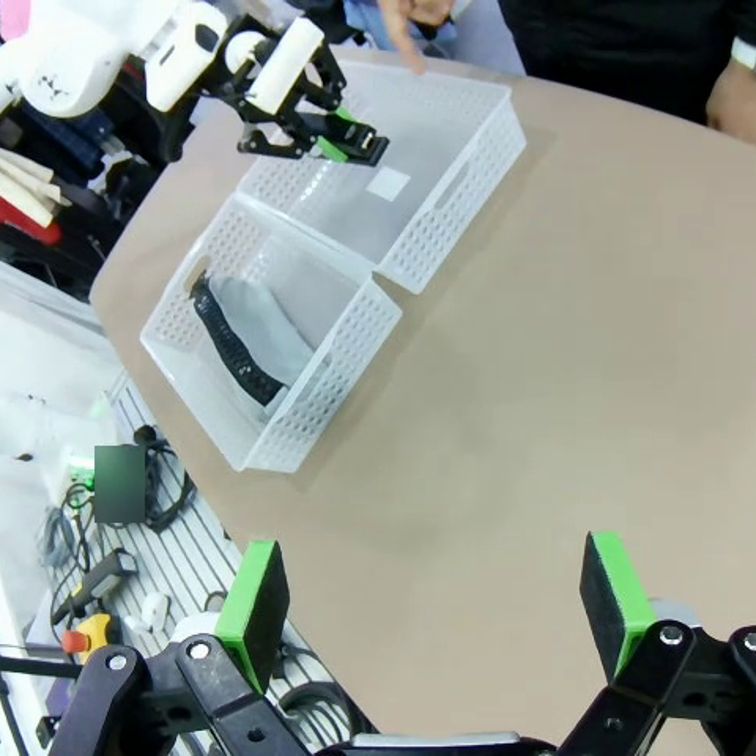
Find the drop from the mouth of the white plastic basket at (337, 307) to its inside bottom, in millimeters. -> 71
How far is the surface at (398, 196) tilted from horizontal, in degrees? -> 1
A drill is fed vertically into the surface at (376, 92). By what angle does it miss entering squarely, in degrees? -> 81
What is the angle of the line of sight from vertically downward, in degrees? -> 40
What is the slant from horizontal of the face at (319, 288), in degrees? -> 1
